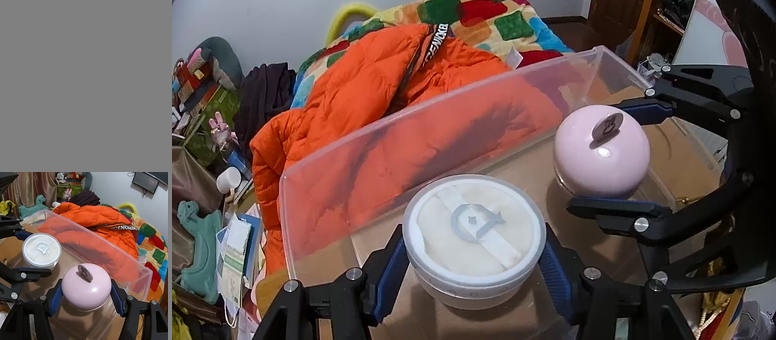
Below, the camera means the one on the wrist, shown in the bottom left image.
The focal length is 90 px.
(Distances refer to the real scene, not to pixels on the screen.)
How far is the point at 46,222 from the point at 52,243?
97 millimetres

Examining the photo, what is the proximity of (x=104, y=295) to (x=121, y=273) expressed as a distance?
3.12 inches

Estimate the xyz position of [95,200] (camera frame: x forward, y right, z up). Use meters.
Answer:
(0.868, 0.133, 0.662)

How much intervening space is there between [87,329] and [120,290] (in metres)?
0.10

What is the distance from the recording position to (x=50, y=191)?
4.282 feet

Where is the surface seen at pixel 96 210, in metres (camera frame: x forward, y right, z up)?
(0.266, 0.040, 0.159)

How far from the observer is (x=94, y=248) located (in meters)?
0.15

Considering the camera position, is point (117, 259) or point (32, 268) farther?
point (117, 259)

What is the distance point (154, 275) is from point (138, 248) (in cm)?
22.8

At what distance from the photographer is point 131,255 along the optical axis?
263mm

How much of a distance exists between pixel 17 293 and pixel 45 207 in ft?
6.21

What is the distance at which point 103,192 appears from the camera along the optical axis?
1309mm

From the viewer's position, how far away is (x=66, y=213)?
263 mm

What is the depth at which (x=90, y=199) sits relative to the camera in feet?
2.66

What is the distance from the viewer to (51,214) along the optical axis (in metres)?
0.16

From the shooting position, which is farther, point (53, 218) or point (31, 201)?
point (31, 201)

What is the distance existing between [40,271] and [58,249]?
0.05 m

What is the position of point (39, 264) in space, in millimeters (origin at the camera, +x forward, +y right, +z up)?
(106, -60, -11)

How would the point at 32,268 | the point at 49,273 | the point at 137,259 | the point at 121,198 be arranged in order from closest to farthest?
1. the point at 32,268
2. the point at 49,273
3. the point at 137,259
4. the point at 121,198

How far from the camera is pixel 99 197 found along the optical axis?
4.648ft

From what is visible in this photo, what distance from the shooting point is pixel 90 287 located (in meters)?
0.08

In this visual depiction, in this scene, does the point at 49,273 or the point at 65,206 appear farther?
the point at 65,206

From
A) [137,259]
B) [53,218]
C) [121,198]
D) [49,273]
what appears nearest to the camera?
[49,273]
